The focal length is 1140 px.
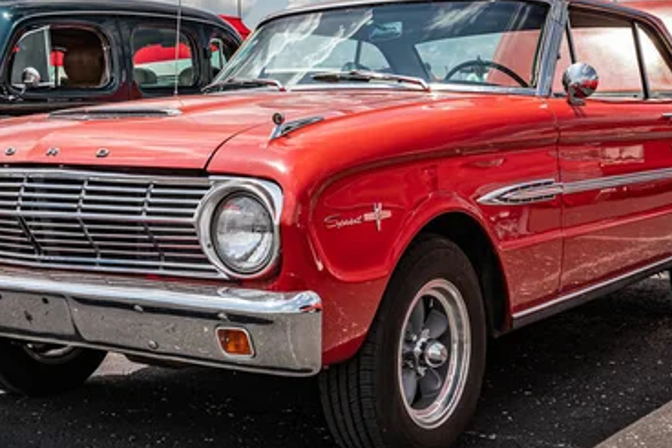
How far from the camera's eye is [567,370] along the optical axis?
5.10 metres

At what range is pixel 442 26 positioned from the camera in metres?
4.56

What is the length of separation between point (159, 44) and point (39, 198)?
418 centimetres

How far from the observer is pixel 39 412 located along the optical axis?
447 centimetres

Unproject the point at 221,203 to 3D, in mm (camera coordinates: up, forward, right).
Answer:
(57, 3201, -322)

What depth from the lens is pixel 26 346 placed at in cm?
458

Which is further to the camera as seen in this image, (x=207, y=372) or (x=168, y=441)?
(x=207, y=372)

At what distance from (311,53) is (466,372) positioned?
5.37 feet

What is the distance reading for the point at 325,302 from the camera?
3.16 m

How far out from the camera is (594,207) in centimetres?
457

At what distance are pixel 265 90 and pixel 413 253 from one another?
1417 millimetres

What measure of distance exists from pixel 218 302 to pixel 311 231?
32 cm

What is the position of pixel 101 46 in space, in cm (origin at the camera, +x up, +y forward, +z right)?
(113, 720, -150)

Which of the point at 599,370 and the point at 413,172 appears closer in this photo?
the point at 413,172

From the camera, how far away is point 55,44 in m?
7.02

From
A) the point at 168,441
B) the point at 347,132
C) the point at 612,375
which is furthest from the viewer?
the point at 612,375

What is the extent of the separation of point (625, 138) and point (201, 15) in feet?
13.1

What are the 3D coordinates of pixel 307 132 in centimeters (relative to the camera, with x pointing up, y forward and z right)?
(27, 334, -8)

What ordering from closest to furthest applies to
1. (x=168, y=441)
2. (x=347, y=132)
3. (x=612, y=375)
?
(x=347, y=132) → (x=168, y=441) → (x=612, y=375)

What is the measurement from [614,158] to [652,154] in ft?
1.41

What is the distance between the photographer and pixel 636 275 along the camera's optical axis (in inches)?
199

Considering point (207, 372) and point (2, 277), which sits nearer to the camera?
point (2, 277)

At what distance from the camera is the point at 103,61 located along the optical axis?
719cm
